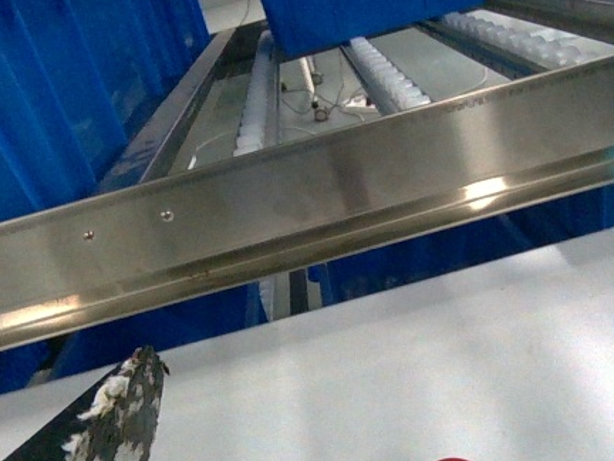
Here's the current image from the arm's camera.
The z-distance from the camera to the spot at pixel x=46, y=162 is 40 cm.
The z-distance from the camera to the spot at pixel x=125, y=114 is 55 cm.
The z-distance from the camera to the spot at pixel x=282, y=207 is 42 cm.
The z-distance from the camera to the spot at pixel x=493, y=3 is 83 cm.
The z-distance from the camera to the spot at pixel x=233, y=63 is 98 cm.
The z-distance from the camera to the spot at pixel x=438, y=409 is 40 cm.
